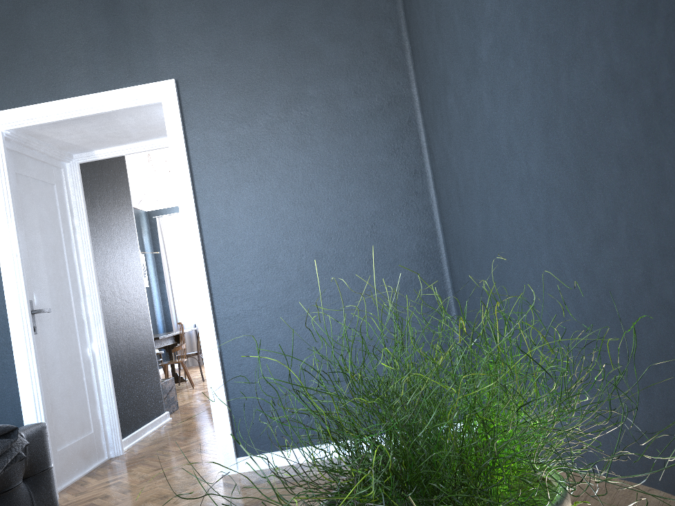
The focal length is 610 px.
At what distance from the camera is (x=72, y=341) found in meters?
4.21

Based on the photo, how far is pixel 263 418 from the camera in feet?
11.3

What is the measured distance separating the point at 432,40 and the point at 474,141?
30.7 inches

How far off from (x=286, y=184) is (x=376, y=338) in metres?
1.02

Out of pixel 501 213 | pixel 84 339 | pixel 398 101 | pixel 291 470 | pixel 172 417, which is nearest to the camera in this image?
pixel 501 213

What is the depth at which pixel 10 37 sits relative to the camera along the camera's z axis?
12.0ft

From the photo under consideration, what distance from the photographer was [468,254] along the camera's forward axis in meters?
2.72

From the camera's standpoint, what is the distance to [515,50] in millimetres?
1538

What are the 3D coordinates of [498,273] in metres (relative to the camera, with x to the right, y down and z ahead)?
(0.57, 0.07, 2.16)

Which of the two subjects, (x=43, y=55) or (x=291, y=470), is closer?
(x=291, y=470)

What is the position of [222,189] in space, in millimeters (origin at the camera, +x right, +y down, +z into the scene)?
(-663, -365, 3535)

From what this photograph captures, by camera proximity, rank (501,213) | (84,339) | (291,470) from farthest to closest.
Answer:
(84,339) > (291,470) > (501,213)

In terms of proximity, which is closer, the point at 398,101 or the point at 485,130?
the point at 485,130

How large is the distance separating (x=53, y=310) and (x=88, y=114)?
1.33 metres

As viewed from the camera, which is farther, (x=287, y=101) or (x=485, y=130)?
(x=287, y=101)

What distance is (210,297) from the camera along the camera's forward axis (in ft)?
11.5

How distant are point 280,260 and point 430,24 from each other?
1.50 m

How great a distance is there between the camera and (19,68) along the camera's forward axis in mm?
3636

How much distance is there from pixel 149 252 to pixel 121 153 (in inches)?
271

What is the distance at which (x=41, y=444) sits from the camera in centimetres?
266

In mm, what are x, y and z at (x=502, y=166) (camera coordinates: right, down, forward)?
(499, -263, 1853)

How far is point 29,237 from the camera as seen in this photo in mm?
3901

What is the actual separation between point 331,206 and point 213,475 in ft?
5.47
